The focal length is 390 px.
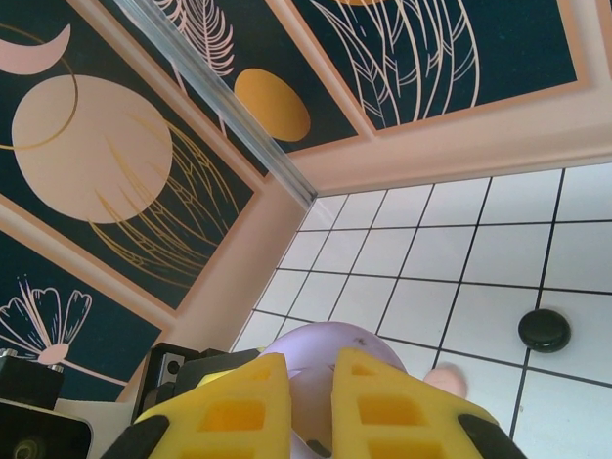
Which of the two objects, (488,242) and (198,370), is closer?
(198,370)

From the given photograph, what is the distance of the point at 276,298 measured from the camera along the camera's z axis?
0.76m

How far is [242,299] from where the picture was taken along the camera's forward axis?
32.63 inches

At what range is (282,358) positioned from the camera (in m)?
0.09

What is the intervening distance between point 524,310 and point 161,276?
0.60 metres

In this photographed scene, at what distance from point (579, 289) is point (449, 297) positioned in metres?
0.15

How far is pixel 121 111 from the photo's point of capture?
0.69 meters

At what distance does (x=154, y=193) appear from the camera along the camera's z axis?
2.380ft

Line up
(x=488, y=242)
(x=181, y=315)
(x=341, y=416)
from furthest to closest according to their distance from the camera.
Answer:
(x=181, y=315), (x=488, y=242), (x=341, y=416)

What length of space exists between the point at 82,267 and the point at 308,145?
1.612 ft

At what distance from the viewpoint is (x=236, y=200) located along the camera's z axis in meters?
0.84

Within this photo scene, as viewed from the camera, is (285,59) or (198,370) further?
(285,59)

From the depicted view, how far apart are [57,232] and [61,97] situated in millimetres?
221

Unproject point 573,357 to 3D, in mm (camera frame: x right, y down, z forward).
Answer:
(276, 132, 395)

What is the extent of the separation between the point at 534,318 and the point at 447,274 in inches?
5.63

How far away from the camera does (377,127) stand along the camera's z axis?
0.70 meters

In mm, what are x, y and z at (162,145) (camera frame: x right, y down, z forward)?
(-275, -161, 737)

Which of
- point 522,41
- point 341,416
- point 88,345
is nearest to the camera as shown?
point 341,416

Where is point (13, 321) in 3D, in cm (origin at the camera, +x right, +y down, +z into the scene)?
(-44.2, 13.9, 57.2)

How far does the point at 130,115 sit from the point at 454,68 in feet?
1.81

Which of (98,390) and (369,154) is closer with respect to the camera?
(98,390)

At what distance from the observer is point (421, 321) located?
1.742 ft

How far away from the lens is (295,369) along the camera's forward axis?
3.94 inches
